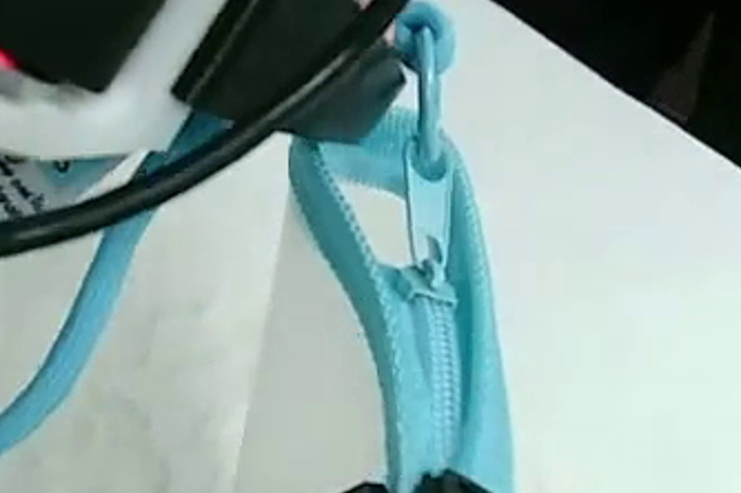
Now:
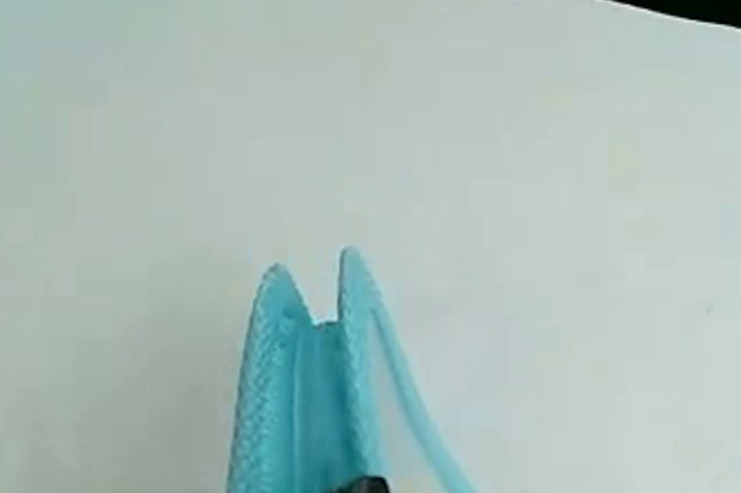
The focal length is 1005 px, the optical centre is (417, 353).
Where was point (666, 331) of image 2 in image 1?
[546, 240]
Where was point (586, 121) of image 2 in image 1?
[532, 74]
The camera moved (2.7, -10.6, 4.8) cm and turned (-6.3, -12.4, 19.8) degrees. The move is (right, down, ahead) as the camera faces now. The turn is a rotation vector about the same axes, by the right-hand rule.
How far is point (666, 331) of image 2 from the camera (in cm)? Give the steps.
In image 1: (546, 240)
Lens distortion: small
Without the rotation = (546, 240) rotated by (6.3, 12.4, -19.8) degrees = (708, 41)
Parallax in y = 41 - 331 = -290 px
Pixels from centre = 41 - 353 = -312 px
Depth = (focal length × move down - pixels from centre × move ahead) / parallax = (1005 × (-10.6) - (-312) × 4.8) / (-290) = (-10653 - (-1497.6)) / (-290) = -9155.4 / (-290) = 31.6 cm
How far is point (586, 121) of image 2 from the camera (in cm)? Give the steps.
In image 1: (532, 74)
Lens distortion: small
Without the rotation = (532, 74) rotated by (6.3, 12.4, -19.8) degrees = (634, -125)
Parallax in y = -125 - 121 = -246 px
Pixels from centre = -125 - 353 = -478 px
Depth = (focal length × move down - pixels from centre × move ahead) / parallax = (1005 × (-10.6) - (-478) × 4.8) / (-246) = (-10653 - (-2294.4)) / (-246) = -8358.6 / (-246) = 34.0 cm
